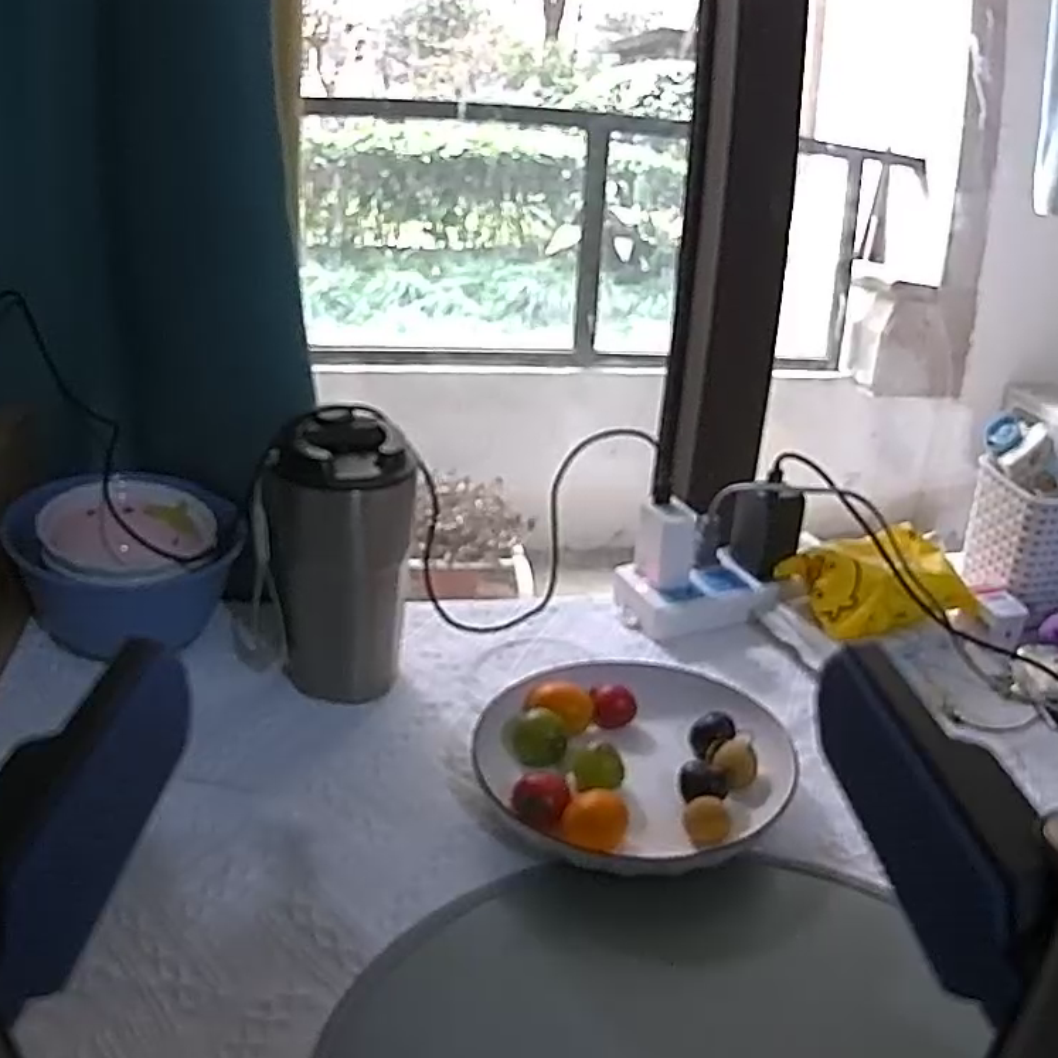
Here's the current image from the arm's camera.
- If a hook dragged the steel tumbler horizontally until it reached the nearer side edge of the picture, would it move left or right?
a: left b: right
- a
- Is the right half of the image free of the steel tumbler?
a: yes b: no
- a
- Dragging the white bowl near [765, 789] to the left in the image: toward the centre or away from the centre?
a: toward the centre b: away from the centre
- a
